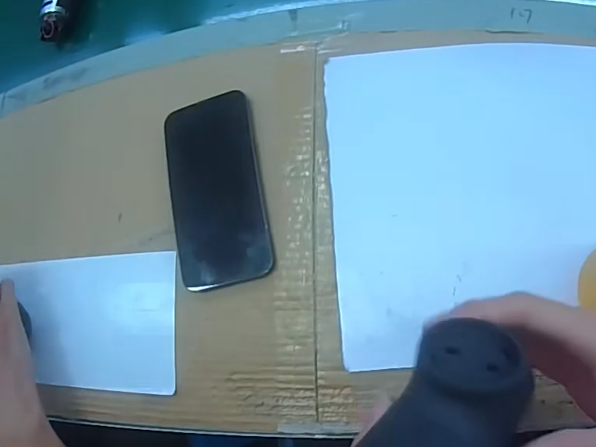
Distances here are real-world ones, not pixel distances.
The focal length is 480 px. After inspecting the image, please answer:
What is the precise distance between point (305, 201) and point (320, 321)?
0.085m

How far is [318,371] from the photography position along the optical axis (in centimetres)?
31.3

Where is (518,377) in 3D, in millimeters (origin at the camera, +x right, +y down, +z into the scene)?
(82, 56, 158)

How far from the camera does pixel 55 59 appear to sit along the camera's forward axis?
0.478m

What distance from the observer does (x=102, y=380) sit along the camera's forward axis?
34.7 cm

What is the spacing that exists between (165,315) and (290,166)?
0.143 meters

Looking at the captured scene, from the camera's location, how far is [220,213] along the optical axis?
1.126 ft

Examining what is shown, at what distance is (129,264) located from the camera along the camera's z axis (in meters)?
0.361

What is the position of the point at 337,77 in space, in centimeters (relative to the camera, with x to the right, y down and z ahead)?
(2.7, -11.1, 35.0)

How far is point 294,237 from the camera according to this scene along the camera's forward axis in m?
0.336

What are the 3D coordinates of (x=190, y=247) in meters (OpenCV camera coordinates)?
(-0.079, 0.016, 0.346)

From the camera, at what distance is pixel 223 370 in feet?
1.085

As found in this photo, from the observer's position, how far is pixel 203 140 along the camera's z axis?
1.178 ft

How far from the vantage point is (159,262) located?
355 millimetres
